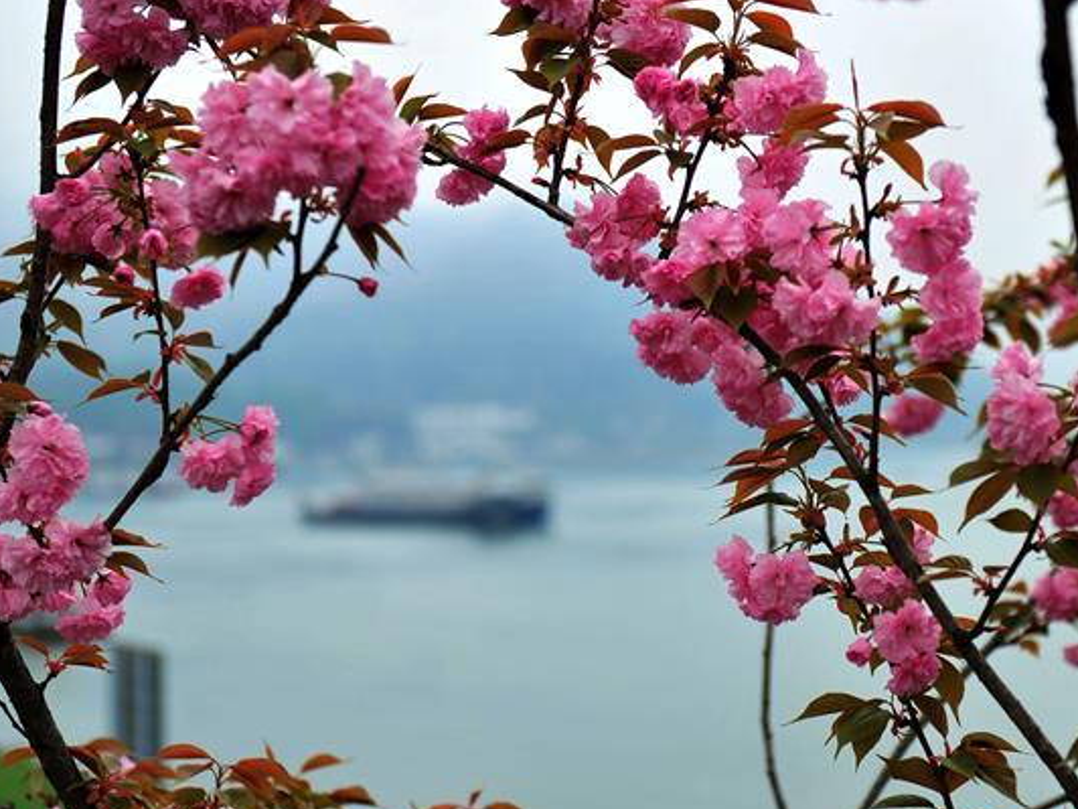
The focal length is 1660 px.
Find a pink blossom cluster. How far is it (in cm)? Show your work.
Pixel: (298, 149)
Opposite edges: (171, 159), (422, 140)
Span in pixels = √((422 − 171)² + (159 − 140)²) = 252 px
Actual span ≈ 13.9 cm
Depth = focal length × actual span / span in pixels = 1660 × 13.9 / 252 = 91.6 cm
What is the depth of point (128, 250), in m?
1.108
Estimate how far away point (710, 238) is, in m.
0.981
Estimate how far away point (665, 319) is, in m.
1.042
